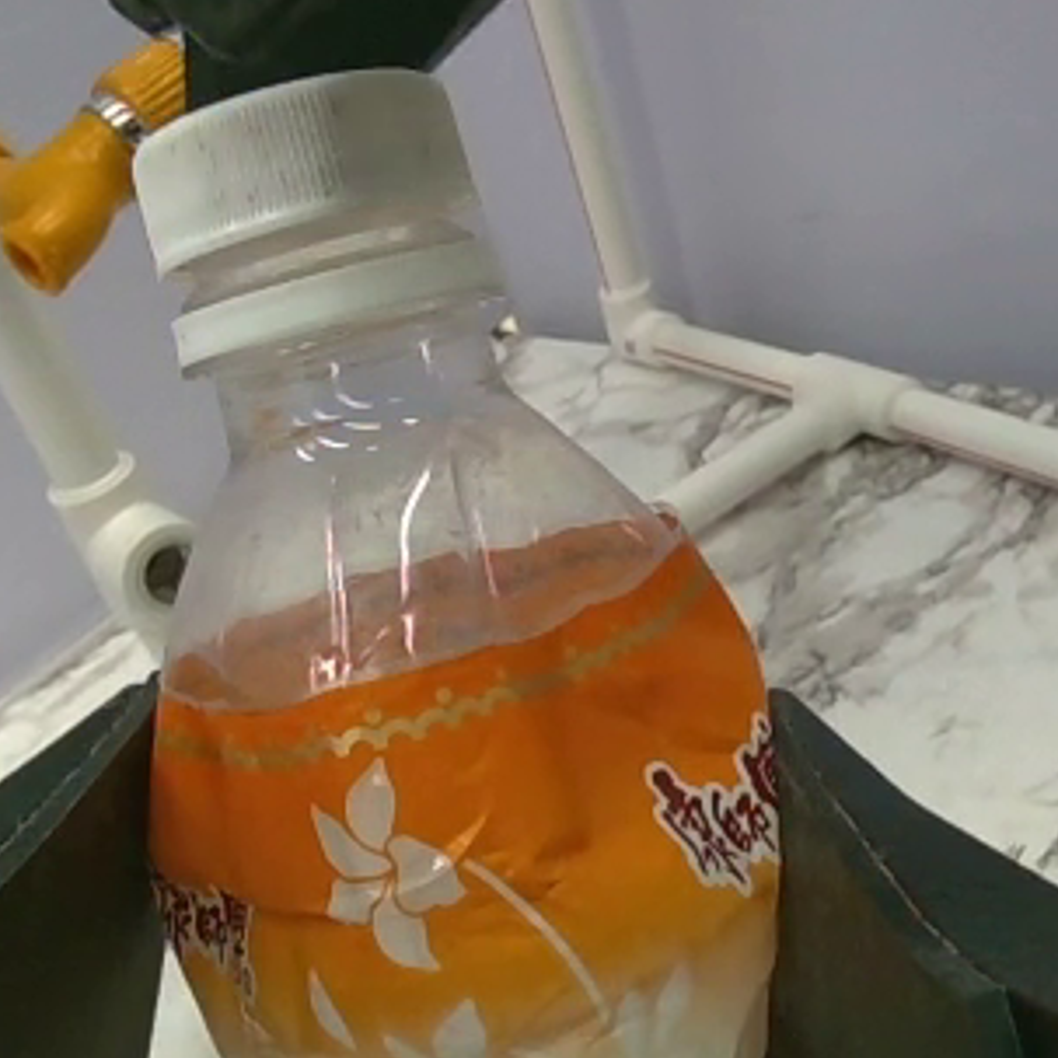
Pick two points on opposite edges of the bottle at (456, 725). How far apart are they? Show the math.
Real size ≈ 5.4 cm
Edges: (157, 737), (764, 713)
Size in the image = √((764 - 157)² + (737 - 713)²) = 607 px
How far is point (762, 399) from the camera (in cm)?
78.5
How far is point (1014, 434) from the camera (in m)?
0.648
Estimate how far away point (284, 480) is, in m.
0.117
